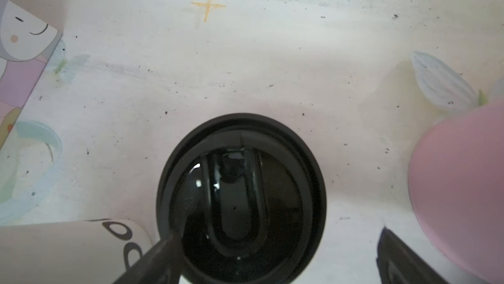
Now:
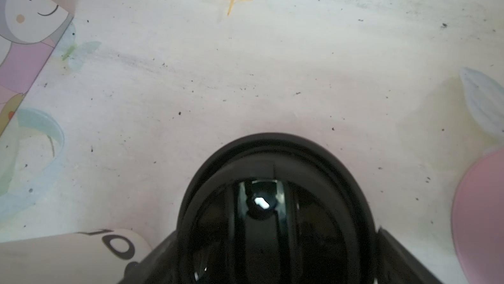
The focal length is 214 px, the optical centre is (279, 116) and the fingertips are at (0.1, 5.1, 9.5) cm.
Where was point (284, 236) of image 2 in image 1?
[252, 193]
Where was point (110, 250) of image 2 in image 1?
[110, 232]
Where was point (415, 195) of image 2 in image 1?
[376, 165]
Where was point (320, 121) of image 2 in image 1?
[292, 108]
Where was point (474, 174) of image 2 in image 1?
[424, 141]
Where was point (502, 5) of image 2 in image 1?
out of view
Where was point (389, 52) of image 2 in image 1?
[349, 43]
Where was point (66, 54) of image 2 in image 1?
[58, 68]
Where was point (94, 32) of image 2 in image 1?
[83, 46]
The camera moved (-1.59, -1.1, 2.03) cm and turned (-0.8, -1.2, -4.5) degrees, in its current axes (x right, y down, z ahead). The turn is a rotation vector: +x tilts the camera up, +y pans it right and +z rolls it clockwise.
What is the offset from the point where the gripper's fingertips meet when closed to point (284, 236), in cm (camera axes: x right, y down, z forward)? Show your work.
In image 1: (252, 193)
Lens distortion: small
With the camera's turn undone = (252, 193) rotated by (0.8, 1.2, 4.5) degrees = (251, 187)
Disparity in y = 187 - 236 = -49 px
Pixels from centre = 187 - 116 = 71 px
Depth = (focal length * move down - pixels from centre * move ahead) / disparity = (214 * (-1.1) - 71 * 2.03) / (-49) = (-235.4 - 144.13) / (-49) = -379.53 / (-49) = 7.7 cm
Right of the camera ~ 0.2 cm
Down from the camera ~ 4.0 cm
From the fingertips = (right, down, depth) - fingertips = (0.2, 4.0, 7.7) - (0.1, 5.1, 9.5) = (0.1, -1.1, -1.8) cm
Would closing now pinch that exact spot? maybe
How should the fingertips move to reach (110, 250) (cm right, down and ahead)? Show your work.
In image 1: (110, 232)
Lens distortion: small
With the camera's turn undone = (110, 232) rotated by (0.8, 1.2, 4.5) degrees = (110, 213)
Disparity in y = 213 - 250 = -37 px
Pixels from centre = 213 - 116 = 97 px
Depth = (focal length * move down - pixels from centre * move ahead) / disparity = (214 * (-1.1) - 97 * 2.03) / (-37) = (-235.4 - 196.91) / (-37) = -432.31 / (-37) = 11.7 cm
Right of the camera ~ -9.3 cm
Down from the camera ~ 6.8 cm
From the fingertips = (right, down, depth) - fingertips = (-9.3, 6.8, 11.7) - (0.1, 5.1, 9.5) = (-9.4, 1.7, 2.2) cm
Would closing now pinch that exact spot? no
